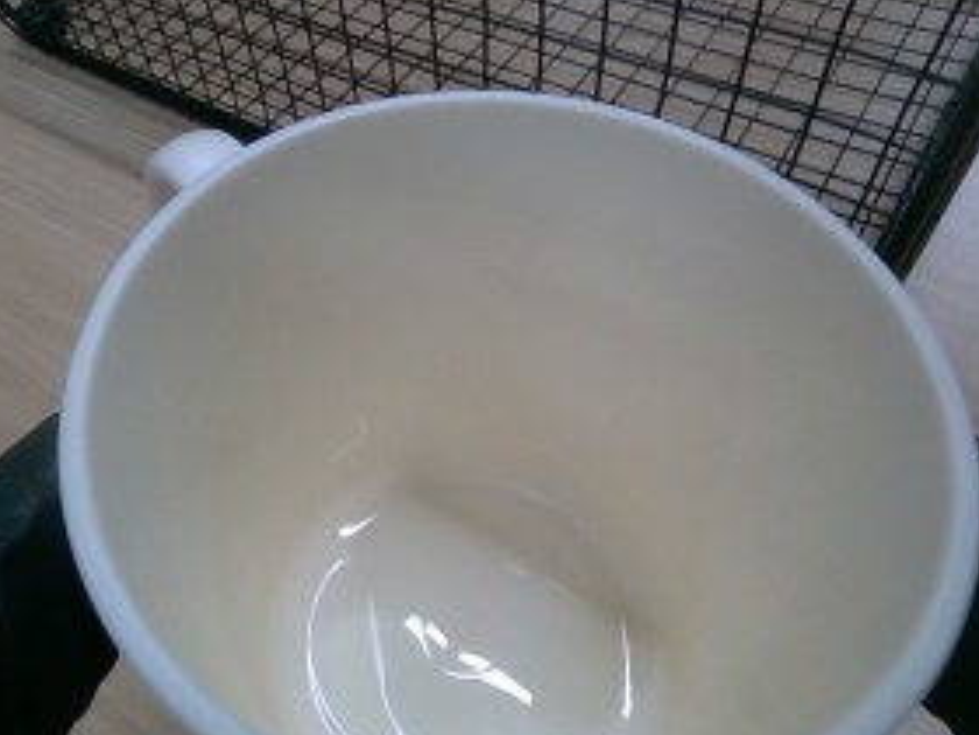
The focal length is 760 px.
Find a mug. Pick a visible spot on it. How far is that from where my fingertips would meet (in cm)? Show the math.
Where the fingertips would meet: at (478, 421), depth ≈ 11.2 cm
Mug: at (463, 474), depth ≈ 13.4 cm
Forward = object depth - fingertip depth = 13.4 - 11.2 = 2.2 cm
Right of the fingertips ≈ -0.1 cm
Down from the fingertips ≈ 1.1 cm
Straight-line distance = √(forward² + right² + down²) = √(2.2² + (-0.1)² + 1.1²) = 2.5 cm
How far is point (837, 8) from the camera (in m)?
0.250
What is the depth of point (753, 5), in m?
0.259
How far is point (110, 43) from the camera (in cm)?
29.4
